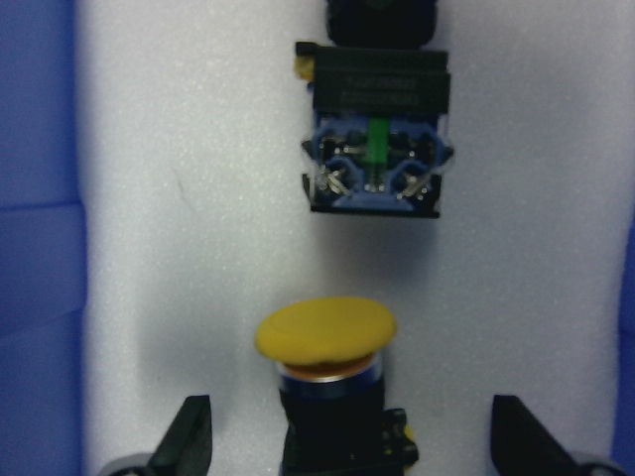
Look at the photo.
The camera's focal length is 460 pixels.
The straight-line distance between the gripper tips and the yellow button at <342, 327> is 0.035 m.
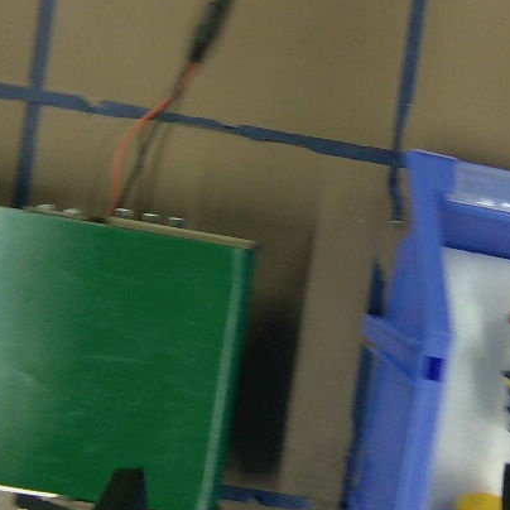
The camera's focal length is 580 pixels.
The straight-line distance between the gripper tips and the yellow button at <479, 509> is 0.242 m.
